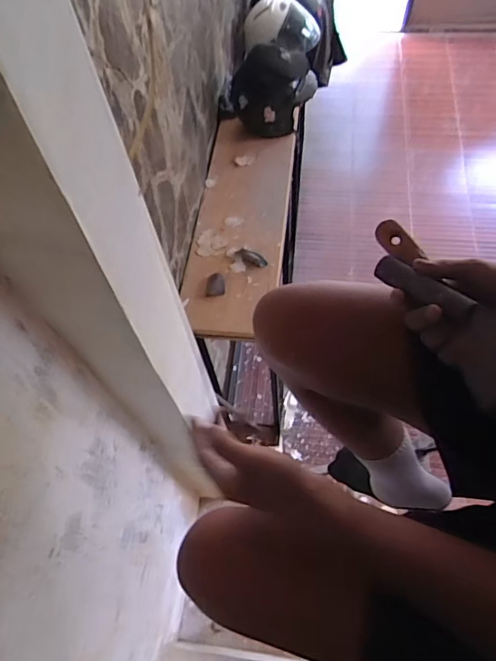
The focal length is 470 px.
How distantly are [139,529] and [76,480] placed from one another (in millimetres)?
570

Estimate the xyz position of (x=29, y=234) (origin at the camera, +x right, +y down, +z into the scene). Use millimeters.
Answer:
(-254, -111, 546)

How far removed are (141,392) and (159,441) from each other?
41.9 cm

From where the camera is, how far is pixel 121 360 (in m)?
0.897

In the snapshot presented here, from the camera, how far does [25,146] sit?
442 mm

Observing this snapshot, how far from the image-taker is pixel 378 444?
68.6 centimetres

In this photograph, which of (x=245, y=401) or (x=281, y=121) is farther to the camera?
(x=245, y=401)

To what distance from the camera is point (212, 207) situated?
1646 mm

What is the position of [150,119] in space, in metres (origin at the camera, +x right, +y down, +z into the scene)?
(-0.222, -0.481, 1.071)

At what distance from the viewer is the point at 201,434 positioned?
42.5 cm

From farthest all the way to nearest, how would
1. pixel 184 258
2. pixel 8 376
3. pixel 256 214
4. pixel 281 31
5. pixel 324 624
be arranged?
pixel 281 31 → pixel 256 214 → pixel 184 258 → pixel 8 376 → pixel 324 624

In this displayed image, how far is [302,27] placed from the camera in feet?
7.007

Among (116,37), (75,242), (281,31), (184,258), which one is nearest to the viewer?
(75,242)

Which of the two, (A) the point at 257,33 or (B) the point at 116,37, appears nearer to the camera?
(B) the point at 116,37

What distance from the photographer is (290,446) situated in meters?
2.421

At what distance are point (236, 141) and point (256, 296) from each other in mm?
706

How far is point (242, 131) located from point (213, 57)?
26.6cm

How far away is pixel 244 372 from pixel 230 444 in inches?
89.02

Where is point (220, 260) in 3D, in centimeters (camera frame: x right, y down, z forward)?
(-9.0, -22.8, 152.3)

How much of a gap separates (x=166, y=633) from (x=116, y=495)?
96.7 cm

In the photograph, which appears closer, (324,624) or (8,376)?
(324,624)

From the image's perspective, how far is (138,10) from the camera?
3.098ft

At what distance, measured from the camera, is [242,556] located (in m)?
0.428
